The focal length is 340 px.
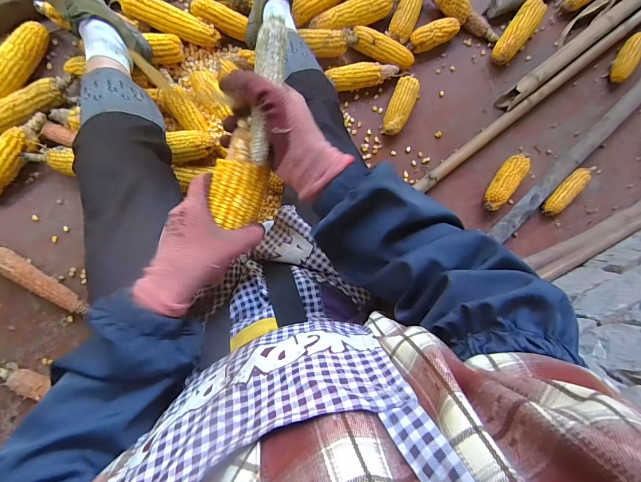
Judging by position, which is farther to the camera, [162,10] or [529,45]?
[529,45]

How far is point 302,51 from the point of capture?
649mm

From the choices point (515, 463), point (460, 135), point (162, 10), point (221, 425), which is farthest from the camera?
point (460, 135)

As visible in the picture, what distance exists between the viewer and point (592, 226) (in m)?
0.875

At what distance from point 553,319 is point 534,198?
723 mm

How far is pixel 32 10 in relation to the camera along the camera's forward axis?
2.317 feet

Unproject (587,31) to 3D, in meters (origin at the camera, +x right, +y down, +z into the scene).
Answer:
(0.704, -0.552, 0.888)

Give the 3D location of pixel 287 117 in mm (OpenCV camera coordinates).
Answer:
(-29, -110, 300)

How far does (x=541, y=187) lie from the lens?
0.839m

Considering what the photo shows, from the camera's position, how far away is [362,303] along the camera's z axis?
1.273 ft

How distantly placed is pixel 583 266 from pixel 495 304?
0.747 m

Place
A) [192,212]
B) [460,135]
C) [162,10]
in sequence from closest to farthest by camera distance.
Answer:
[192,212] → [162,10] → [460,135]

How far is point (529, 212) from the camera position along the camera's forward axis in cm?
83.6

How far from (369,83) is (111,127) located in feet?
1.864

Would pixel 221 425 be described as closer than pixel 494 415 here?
No

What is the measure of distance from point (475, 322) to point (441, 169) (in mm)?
652

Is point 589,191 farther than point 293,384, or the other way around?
point 589,191

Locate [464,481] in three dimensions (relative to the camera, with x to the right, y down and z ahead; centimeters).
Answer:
(5.8, 9.6, 13.5)

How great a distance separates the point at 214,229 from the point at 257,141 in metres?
0.093

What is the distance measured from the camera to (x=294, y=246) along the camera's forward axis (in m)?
0.418

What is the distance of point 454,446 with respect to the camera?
14.7 centimetres

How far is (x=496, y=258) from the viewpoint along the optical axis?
0.895ft

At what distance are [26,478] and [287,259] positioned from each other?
28.1 centimetres
